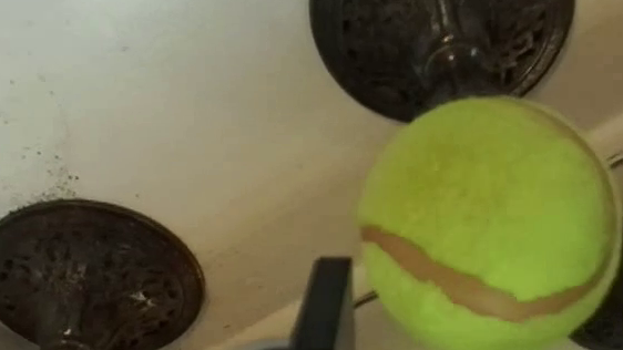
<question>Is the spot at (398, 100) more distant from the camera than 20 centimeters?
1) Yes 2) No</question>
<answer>1</answer>
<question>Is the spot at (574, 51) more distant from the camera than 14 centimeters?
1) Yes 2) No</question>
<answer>1</answer>
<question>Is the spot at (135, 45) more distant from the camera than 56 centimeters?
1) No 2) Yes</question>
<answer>1</answer>
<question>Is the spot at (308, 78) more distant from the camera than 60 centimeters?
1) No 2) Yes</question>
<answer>1</answer>
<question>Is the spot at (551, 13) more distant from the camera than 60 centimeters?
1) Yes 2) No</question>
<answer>2</answer>
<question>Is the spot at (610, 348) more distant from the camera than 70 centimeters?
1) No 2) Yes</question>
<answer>1</answer>
